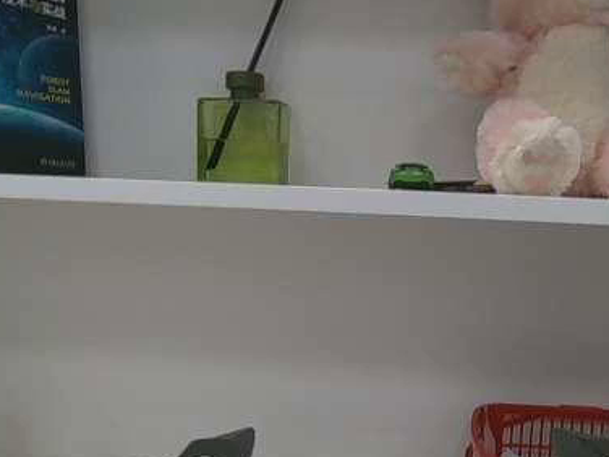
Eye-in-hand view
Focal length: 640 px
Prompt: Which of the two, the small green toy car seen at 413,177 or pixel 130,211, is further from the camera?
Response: pixel 130,211

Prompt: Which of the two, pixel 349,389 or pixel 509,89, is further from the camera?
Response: pixel 349,389

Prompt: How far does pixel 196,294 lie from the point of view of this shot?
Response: Pixel 196,294 sits about 72.6 centimetres away.

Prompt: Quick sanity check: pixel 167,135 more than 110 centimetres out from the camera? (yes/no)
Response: No.

